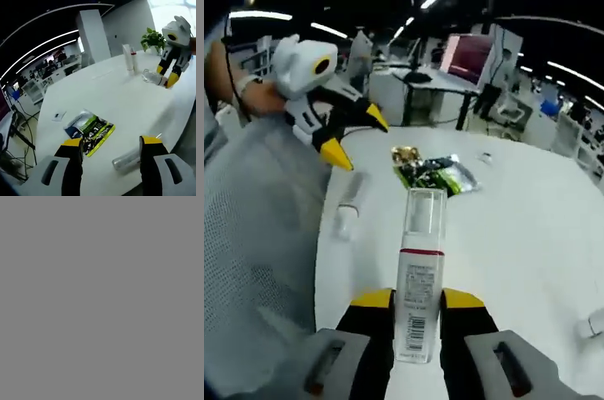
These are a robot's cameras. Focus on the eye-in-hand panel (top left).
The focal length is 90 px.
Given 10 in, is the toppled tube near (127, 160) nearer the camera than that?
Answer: yep
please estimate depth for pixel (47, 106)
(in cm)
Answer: 51 cm
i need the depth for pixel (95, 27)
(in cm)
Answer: 227 cm
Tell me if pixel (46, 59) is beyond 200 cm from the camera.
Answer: yep
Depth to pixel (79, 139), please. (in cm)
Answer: 10 cm
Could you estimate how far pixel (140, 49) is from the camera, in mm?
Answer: 2253 mm
